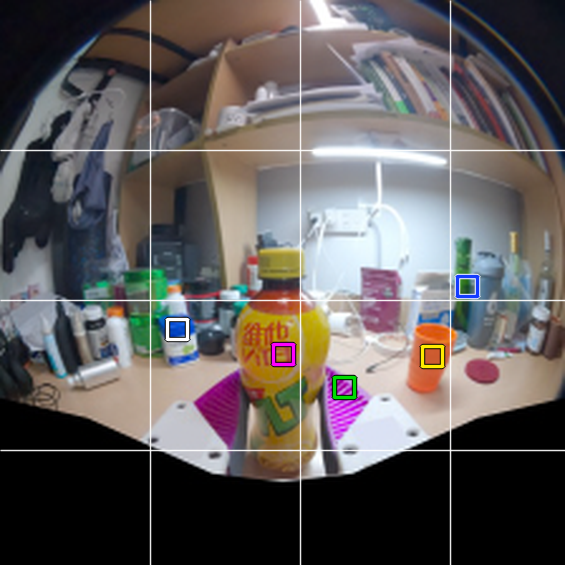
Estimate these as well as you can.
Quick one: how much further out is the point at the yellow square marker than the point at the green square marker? By about 13.4 centimetres.
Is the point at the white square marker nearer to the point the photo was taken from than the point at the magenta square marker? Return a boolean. False
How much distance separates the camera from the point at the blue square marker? About 40.4 centimetres.
